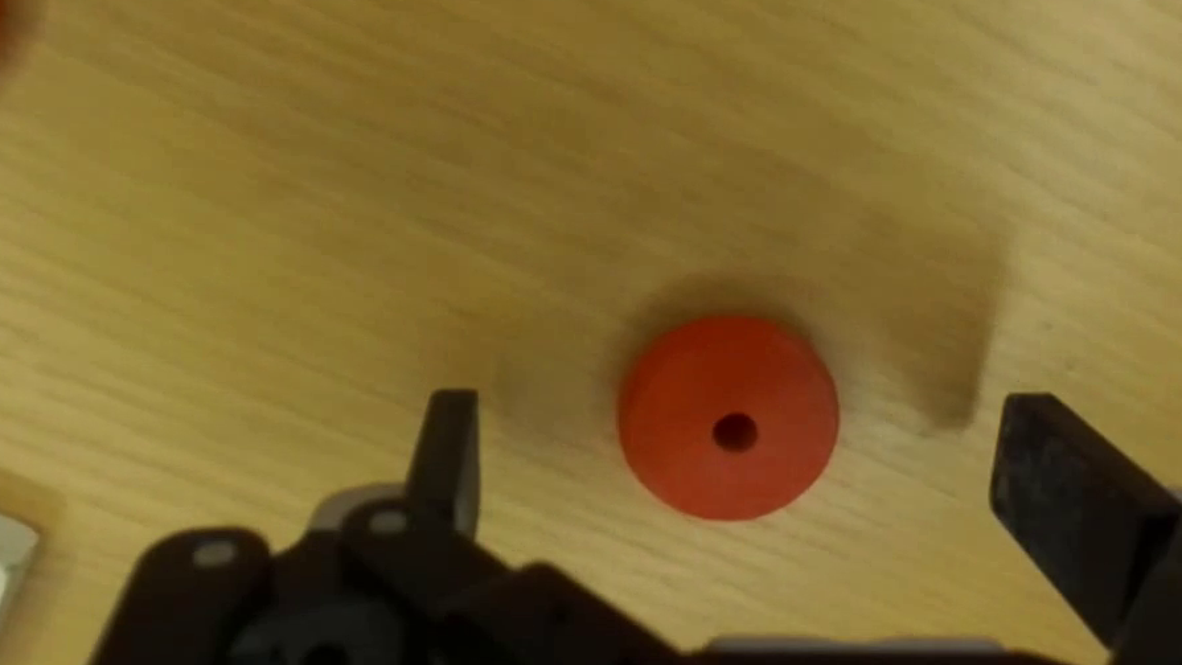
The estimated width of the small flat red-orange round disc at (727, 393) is 37 millimeters.
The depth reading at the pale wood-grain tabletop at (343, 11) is 144 millimeters.
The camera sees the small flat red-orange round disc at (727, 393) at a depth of 159 millimeters.
